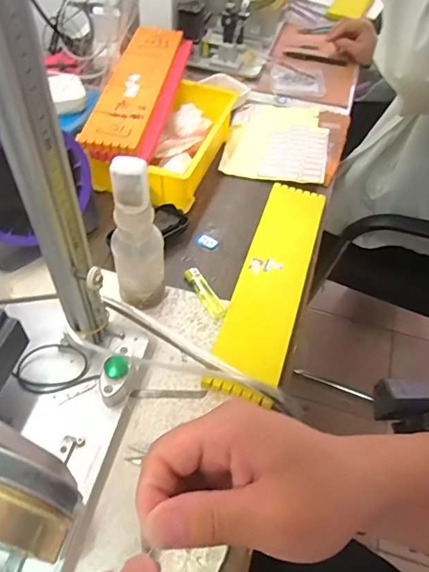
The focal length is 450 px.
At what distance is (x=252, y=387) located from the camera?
0.485m

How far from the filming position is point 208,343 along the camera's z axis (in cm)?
53.4

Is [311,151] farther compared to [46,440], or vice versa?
[311,151]

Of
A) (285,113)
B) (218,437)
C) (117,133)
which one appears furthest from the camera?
(285,113)

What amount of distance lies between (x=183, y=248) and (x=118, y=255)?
0.492 ft

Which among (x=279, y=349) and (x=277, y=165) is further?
(x=277, y=165)

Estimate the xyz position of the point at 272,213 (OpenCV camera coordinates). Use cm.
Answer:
(8.5, -10.7, 67.0)

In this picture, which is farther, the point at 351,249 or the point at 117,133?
the point at 351,249

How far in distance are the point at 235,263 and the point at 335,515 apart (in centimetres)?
41.7

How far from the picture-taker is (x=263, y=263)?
1.960 feet

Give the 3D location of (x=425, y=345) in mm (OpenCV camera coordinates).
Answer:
(642, 180, 1390)

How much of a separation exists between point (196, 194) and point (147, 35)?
12.77 inches

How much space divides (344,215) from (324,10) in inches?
22.52

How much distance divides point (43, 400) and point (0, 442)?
0.698 feet

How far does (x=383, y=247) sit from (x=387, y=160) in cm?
18.5

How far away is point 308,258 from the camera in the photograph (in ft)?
2.008

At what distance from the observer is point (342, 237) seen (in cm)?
88.5

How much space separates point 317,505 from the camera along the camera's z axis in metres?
0.219

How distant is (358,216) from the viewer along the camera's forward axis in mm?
849

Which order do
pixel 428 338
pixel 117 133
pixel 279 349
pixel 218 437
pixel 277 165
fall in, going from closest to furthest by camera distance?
1. pixel 218 437
2. pixel 279 349
3. pixel 117 133
4. pixel 277 165
5. pixel 428 338

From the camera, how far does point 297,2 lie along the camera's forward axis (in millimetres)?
1091

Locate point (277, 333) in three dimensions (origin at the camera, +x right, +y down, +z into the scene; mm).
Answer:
(75, 57, 544)

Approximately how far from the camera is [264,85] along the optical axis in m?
0.892
